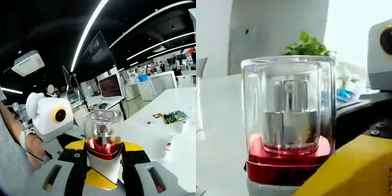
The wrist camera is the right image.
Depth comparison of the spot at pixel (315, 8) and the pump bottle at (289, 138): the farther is the spot at pixel (315, 8).
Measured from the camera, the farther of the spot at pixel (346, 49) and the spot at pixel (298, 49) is the spot at pixel (346, 49).
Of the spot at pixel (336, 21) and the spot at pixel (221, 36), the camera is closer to the spot at pixel (336, 21).
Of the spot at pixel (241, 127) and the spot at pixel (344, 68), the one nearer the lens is the spot at pixel (241, 127).
